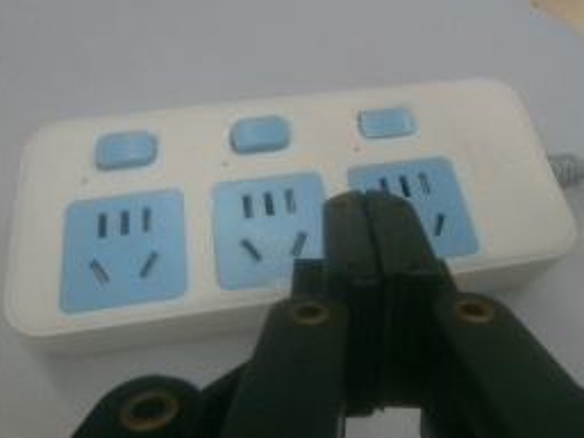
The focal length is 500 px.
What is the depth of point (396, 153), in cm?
16.2
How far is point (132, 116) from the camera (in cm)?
16.3
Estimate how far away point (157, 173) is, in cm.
15.3
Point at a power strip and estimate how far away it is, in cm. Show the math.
Position in the image: (171, 198)
Edges: (13, 244), (552, 181)
Span in the image = √((552 - 13)² + (244 - 181)²) = 543 px
Real span ≈ 16.6 cm
Depth = focal length · real span / span in the image = 500 · 16.6 / 543 = 15.3 cm
